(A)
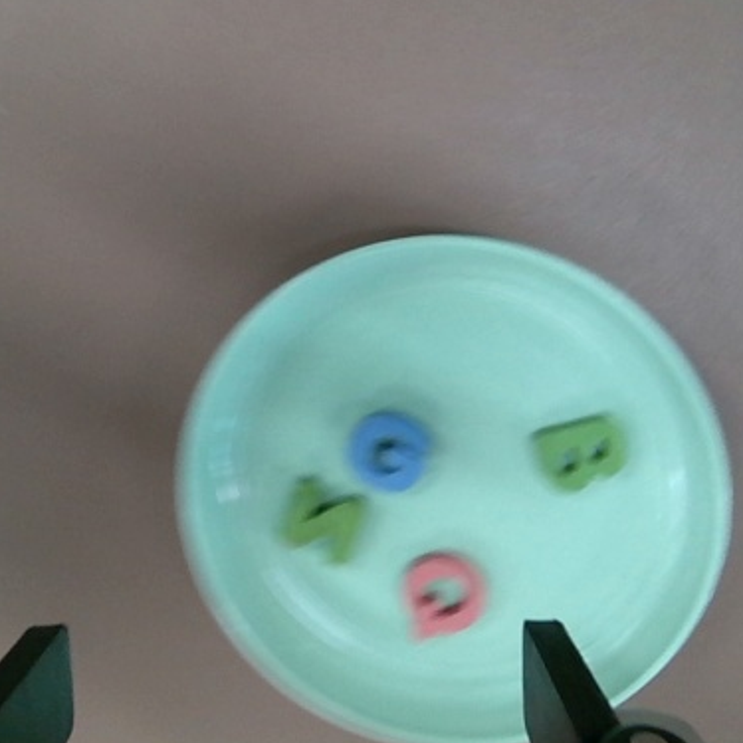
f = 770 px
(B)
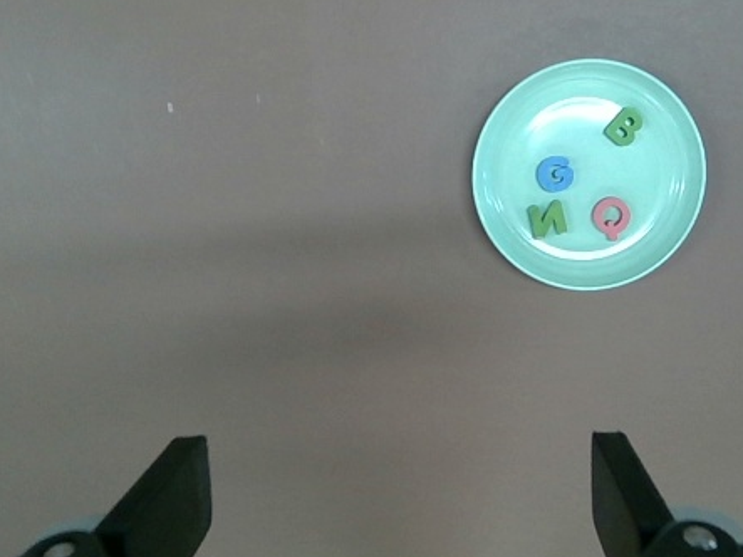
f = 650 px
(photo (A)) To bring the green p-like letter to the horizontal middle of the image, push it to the left.
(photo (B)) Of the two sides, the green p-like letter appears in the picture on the right.
